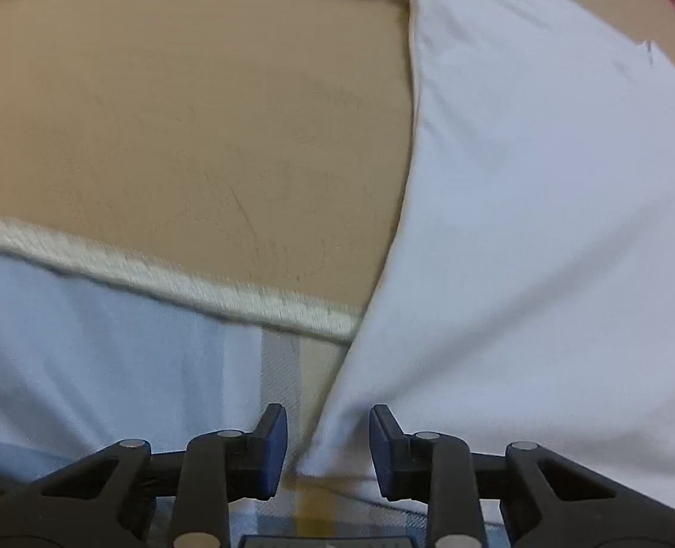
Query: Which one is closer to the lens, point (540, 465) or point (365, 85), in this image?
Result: point (540, 465)
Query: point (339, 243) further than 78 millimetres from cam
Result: yes
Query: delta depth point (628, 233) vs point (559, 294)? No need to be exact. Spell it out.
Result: thirty-four millimetres
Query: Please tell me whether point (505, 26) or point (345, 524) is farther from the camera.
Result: point (505, 26)
